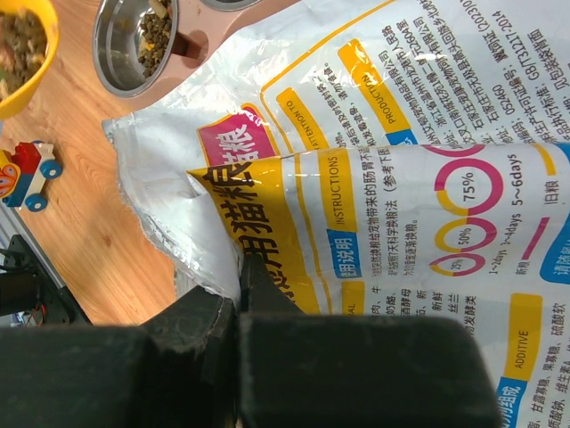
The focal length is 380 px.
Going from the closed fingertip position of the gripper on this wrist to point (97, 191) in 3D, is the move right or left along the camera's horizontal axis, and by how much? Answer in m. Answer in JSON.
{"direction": "left", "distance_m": 0.234}

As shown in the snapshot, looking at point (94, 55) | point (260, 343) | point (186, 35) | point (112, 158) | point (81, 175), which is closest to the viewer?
point (260, 343)

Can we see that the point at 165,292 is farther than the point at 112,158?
No

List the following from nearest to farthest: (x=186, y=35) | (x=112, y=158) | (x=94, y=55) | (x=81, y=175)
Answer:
1. (x=186, y=35)
2. (x=94, y=55)
3. (x=112, y=158)
4. (x=81, y=175)

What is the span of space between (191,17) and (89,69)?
243 mm

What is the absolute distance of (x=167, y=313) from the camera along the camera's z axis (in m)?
0.087

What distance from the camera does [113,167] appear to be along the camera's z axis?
1.561ft

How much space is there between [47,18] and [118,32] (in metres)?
0.255

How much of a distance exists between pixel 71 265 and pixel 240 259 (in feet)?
1.617

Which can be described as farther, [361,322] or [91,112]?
[91,112]

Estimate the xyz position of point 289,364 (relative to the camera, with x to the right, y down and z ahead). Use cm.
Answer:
(0.0, 1.2, 3.2)

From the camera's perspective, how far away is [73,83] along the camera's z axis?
1.694ft

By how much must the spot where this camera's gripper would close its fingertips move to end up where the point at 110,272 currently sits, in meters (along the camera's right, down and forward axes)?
(-0.211, 0.059, 0.334)

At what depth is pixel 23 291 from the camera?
529mm

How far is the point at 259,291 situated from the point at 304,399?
7.2cm

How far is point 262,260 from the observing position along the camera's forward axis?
0.438 ft

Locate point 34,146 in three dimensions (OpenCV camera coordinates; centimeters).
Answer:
(-35.7, -9.6, 51.6)

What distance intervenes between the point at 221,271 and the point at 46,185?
574 mm

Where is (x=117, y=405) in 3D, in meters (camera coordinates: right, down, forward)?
(-0.014, 0.016, 0.031)

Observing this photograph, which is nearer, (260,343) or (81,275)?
(260,343)

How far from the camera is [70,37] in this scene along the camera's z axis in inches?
20.41

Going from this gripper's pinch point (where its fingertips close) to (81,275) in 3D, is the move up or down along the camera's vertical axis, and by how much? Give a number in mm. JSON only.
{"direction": "down", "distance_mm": 70}

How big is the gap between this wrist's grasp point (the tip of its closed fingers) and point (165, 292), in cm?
31.8

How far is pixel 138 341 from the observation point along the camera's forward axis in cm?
3.7

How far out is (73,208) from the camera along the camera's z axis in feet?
1.713

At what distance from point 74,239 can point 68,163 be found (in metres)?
0.109

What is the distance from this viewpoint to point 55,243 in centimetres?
54.7
